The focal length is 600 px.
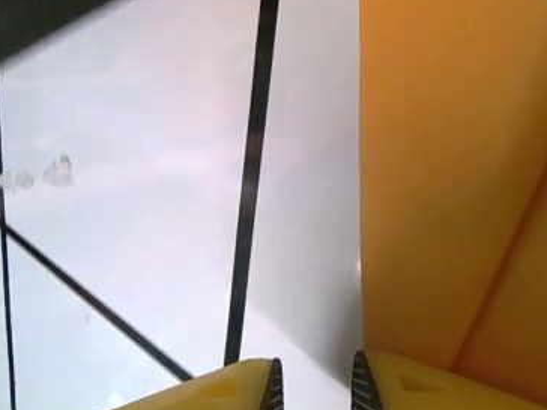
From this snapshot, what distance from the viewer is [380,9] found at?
0.075 metres

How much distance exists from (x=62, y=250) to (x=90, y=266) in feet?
0.045

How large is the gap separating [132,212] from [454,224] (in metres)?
0.079

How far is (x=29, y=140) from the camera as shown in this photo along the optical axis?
0.524ft

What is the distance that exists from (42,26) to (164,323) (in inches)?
3.57

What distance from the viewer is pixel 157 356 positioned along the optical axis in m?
0.140

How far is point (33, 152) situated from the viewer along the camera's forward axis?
0.522 feet

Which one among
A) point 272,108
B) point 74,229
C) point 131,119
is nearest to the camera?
point 272,108

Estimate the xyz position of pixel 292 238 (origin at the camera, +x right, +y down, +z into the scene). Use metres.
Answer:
(0.003, 0.005, 0.101)

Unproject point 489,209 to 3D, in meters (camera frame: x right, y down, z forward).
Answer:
(0.026, 0.001, 0.071)

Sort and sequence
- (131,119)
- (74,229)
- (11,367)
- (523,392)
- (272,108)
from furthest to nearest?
1. (11,367)
2. (74,229)
3. (131,119)
4. (272,108)
5. (523,392)

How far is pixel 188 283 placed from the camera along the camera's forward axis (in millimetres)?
125

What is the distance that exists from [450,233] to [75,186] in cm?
10.1

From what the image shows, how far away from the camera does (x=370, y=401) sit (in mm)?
80

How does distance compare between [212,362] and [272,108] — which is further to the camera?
[212,362]

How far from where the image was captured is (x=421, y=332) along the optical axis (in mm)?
82

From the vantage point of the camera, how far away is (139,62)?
0.388 ft

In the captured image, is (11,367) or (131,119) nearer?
(131,119)

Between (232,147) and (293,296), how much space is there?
0.092 feet

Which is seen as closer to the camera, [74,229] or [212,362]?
[212,362]

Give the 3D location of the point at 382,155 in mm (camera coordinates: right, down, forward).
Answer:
(15, -7, 80)

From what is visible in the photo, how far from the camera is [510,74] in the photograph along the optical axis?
0.065m

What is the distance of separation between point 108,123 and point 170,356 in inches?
2.11
